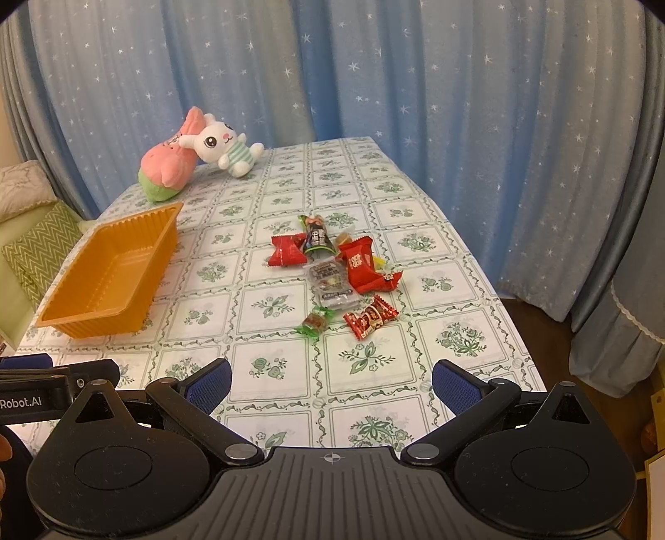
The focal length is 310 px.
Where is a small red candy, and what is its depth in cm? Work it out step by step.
Position in the image: (379, 312)
Edge pixels: (351, 328), (388, 303)
Size in pixels = √((388 - 351)² + (328 - 303)²) = 45 px
Actual size ≈ 5.1 cm
Depth = focal length × actual size / size in pixels = 310 × 5.1 / 45 = 35.1 cm
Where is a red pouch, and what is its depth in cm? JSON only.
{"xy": [287, 254], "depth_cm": 41.5}
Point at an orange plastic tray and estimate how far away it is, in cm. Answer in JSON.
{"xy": [104, 293], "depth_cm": 44.3}
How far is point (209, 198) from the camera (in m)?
0.635
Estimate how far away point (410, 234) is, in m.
0.456
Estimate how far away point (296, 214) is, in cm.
52.8
